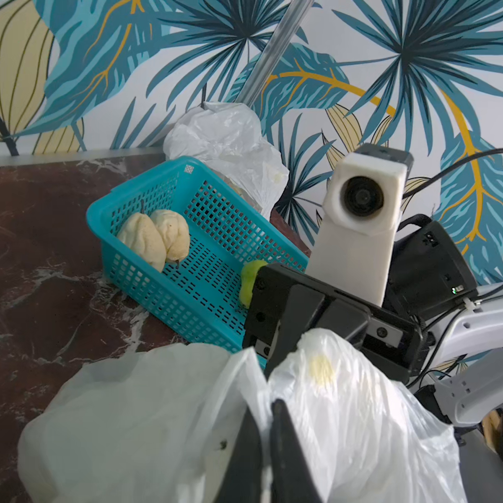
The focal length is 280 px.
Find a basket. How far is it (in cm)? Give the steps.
Position in the image: (189, 281)
Opposite edges: (141, 304), (238, 195)
Size in pixels = sqrt((238 - 141)^2 + (304 - 195)^2) = 146 px
Real size: about 24.4 cm
Distance = focal length * real size / size in pixels = 280 * 24.4 / 146 = 46.8 cm
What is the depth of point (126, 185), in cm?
36.9
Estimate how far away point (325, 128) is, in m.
0.744
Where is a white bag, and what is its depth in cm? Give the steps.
Position in the image: (217, 133)
Opposite edges: (181, 116), (287, 180)
Size in pixels = sqrt((287 - 181)^2 + (180 - 116)^2) = 124 px
Real size: about 28.7 cm
Distance = focal length * real size / size in pixels = 280 * 28.7 / 124 = 64.8 cm
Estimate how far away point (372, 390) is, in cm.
11.4
